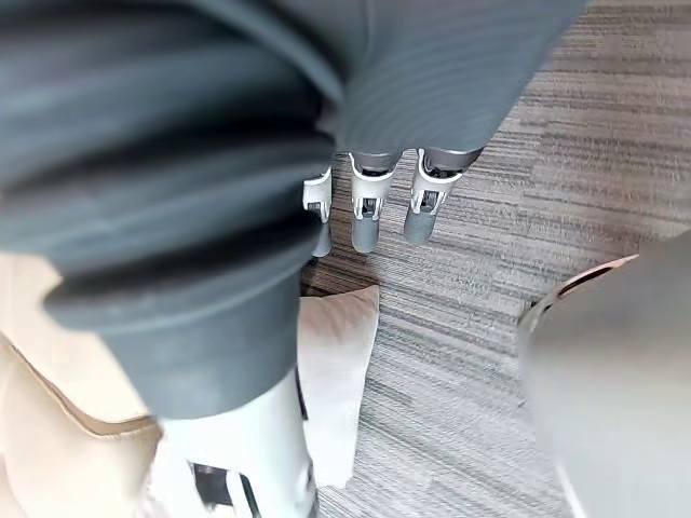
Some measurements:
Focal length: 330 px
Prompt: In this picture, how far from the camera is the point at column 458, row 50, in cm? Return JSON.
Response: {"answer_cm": 6.3}

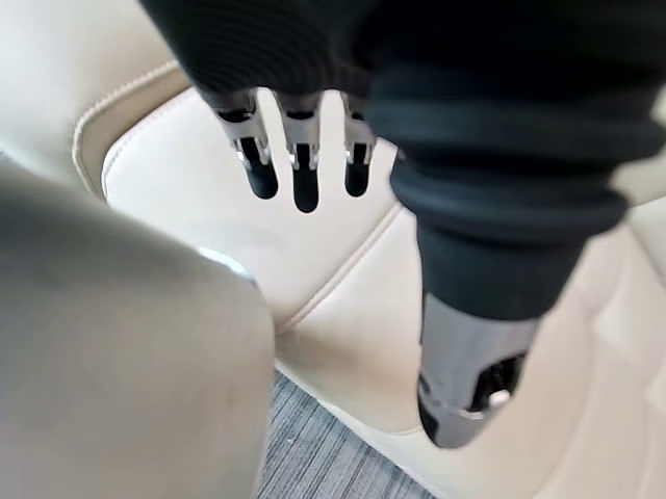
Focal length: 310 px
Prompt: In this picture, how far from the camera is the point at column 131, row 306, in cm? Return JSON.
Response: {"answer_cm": 13.5}

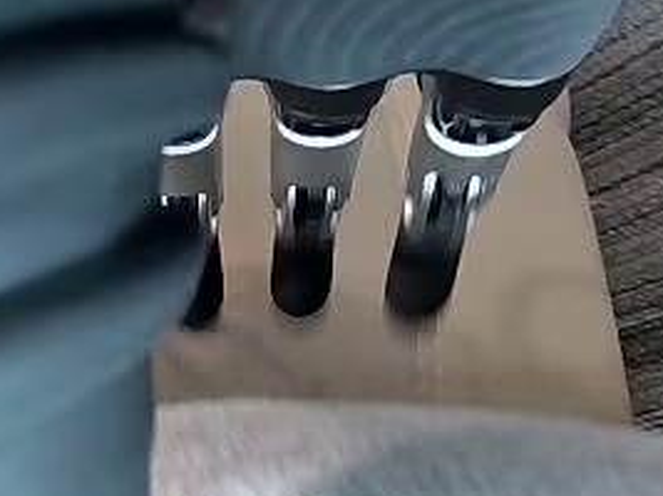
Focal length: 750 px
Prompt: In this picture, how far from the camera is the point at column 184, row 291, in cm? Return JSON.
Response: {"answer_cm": 6.4}

